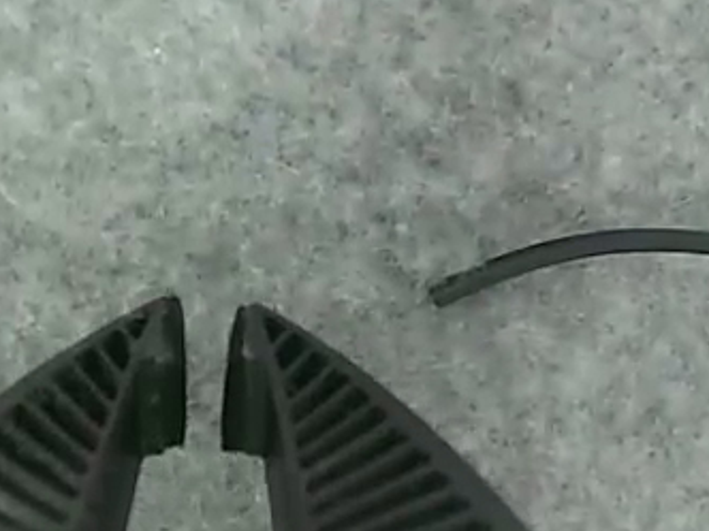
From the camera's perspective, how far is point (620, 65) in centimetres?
17.4

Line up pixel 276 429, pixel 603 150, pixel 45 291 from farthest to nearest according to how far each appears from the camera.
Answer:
pixel 603 150 → pixel 45 291 → pixel 276 429

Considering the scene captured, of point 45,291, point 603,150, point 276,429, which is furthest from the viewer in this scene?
point 603,150

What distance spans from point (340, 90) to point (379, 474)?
3.08 inches

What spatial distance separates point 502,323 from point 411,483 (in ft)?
0.23

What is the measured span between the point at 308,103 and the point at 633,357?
0.07 m

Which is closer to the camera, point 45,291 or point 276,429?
point 276,429

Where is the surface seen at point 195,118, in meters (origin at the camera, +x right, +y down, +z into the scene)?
(-0.026, -0.024, 0.154)

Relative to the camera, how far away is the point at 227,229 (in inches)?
6.09

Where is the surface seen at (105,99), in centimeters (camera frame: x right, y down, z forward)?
(-4.0, -2.6, 15.0)

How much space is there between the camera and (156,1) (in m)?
0.15

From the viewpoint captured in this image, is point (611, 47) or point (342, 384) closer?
point (342, 384)

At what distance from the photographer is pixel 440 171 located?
165mm

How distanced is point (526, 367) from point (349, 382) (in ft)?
0.20

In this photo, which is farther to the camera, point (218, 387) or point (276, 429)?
point (218, 387)

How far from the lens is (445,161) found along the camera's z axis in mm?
165

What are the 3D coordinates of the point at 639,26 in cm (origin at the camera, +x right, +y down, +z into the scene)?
(5.0, -4.2, 17.6)

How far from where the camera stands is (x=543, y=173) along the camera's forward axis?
0.17 metres

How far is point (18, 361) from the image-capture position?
0.478 feet

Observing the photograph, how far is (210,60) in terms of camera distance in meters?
0.15

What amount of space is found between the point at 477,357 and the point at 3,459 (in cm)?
8.9

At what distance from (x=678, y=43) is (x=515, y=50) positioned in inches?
1.19

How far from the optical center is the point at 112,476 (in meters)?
0.10
